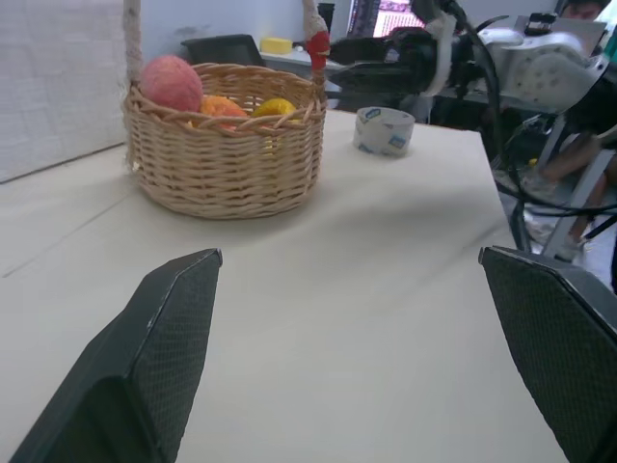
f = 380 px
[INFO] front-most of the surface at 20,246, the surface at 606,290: the surface at 606,290
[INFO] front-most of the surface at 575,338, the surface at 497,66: the surface at 575,338
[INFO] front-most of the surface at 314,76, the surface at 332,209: the surface at 314,76
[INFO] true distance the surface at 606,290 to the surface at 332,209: 328 mm
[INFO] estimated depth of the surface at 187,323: 75 mm
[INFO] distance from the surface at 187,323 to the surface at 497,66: 374 mm
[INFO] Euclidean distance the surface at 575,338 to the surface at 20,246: 371 mm
